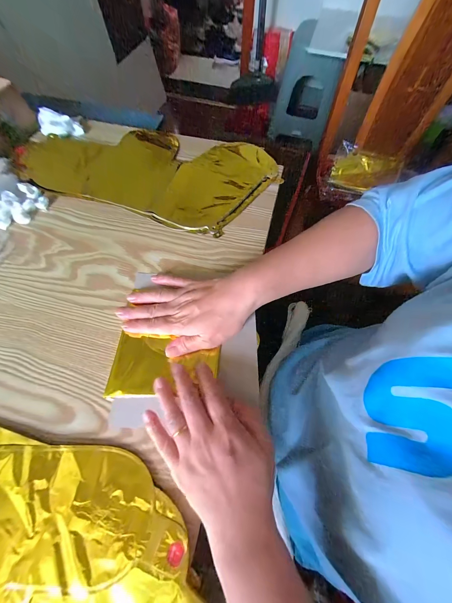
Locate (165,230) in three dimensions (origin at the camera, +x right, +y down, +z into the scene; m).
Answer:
(-0.095, -0.111, 0.363)

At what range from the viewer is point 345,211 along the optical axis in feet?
0.90

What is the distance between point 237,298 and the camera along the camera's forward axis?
0.834 feet

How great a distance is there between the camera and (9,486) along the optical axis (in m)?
0.23

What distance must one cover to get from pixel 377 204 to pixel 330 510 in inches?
12.75

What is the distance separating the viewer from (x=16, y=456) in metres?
0.24

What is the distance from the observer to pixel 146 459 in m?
0.24

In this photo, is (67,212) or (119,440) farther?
(67,212)

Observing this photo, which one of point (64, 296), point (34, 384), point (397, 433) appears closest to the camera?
point (397, 433)

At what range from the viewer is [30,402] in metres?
0.27

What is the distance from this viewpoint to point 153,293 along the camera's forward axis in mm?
303

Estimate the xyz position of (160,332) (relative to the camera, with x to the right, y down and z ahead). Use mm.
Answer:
(-78, 37, 277)

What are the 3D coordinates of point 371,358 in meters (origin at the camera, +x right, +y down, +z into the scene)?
(0.129, 0.050, 0.206)

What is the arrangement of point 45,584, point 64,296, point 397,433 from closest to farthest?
point 397,433
point 45,584
point 64,296

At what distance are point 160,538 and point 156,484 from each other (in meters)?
0.04

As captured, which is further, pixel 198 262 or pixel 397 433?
pixel 198 262

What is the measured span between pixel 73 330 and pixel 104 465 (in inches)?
6.34

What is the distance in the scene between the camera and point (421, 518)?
0.13 meters

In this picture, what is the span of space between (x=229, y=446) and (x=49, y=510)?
0.19 m

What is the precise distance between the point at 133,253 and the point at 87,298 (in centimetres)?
8.9

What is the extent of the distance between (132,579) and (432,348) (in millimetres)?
303

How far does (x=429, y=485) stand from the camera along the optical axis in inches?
5.32
